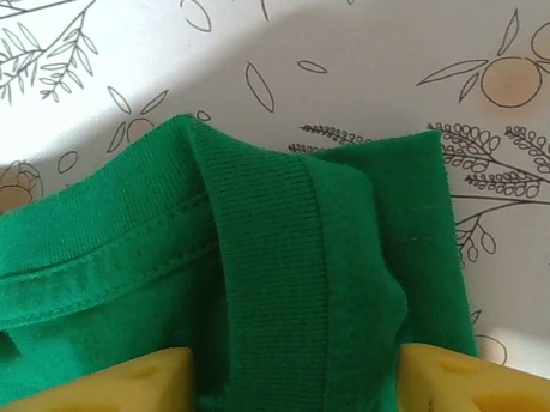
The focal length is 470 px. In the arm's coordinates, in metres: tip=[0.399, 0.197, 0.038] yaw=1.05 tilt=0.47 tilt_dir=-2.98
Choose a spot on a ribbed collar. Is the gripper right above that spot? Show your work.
Ribbed collar: pixel (264, 261)
Going straight down, the gripper lands at: (297, 367)
Error right in the image ~ -0.003 m
Error up in the image ~ 0.024 m
Image right, in the arm's axes = (cos(yaw), sin(yaw)) = (cos(1.05), sin(1.05)) = (0.498, 0.867)
Image up, in the arm's axes = (-sin(yaw), cos(yaw)) = (-0.867, 0.498)
Move = error right * image right + error up * image up = -0.003 * (0.498, 0.867) + 0.024 * (-0.867, 0.498) = (-0.022, 0.009) m
Goal = tip + move = (0.399, 0.197) + (-0.022, 0.009) = (0.377, 0.206) m
Distance to move = sqrt((-0.022)**2 + 0.009**2) = 0.024 m
Lined up (within 0.02 m)? 0.024 >= 0.02, so no
